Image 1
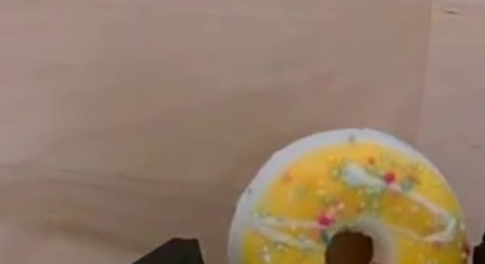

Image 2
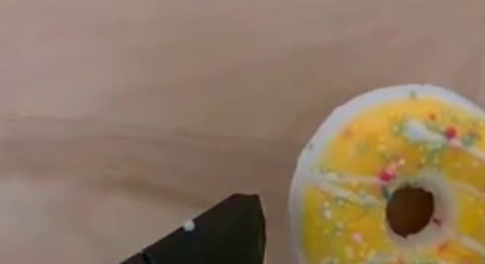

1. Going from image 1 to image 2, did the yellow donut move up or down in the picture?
Up.
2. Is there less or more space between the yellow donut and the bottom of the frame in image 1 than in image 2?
Less.
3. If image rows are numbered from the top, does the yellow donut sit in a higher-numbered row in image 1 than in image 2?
Yes.
